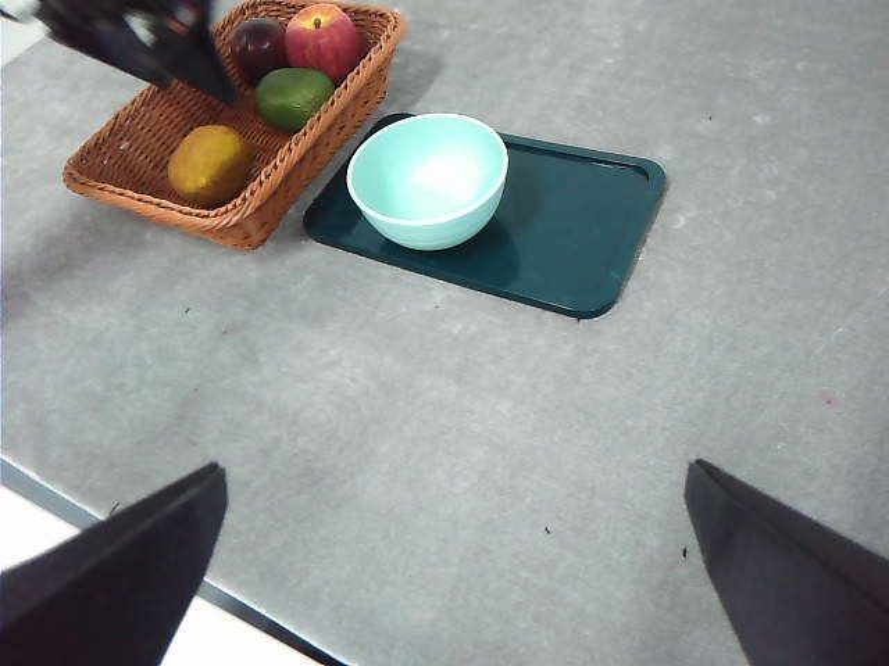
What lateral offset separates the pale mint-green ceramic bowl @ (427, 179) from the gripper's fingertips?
left by 2.4cm
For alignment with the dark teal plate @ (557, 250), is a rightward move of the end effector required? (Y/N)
Y
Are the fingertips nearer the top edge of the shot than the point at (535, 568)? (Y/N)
Y
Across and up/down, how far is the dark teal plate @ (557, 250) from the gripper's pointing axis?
right by 7.7cm and down by 4.2cm
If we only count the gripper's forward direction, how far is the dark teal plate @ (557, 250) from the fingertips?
35.8cm
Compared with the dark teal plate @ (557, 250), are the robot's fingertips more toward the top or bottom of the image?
bottom
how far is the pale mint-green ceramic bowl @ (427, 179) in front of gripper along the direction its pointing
41.7cm
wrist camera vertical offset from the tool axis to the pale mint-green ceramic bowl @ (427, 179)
up by 0.3cm
